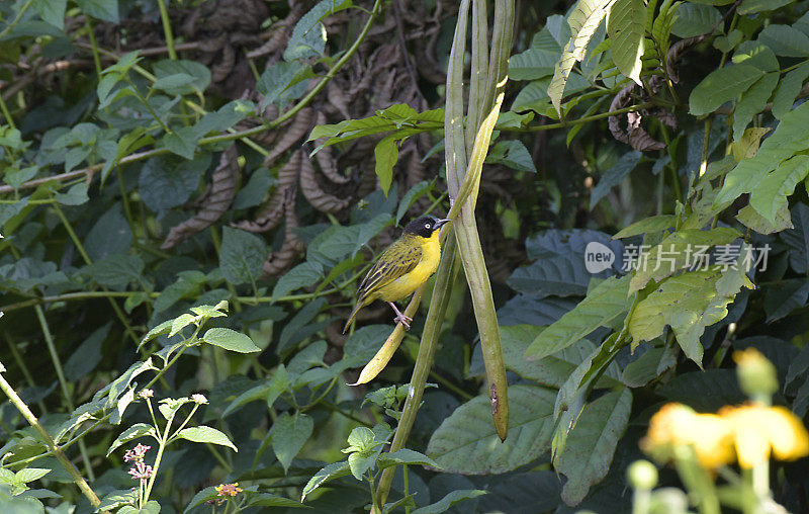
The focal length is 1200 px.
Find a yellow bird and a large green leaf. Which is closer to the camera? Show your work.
Yellow bird: at (402, 267), depth ≈ 109.5 cm
Large green leaf: at (482, 439), depth ≈ 122.9 cm
Compare the depths: 109.5 < 122.9
Closer: yellow bird
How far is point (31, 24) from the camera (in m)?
1.707
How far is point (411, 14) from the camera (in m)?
1.640
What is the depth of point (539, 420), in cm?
126.2
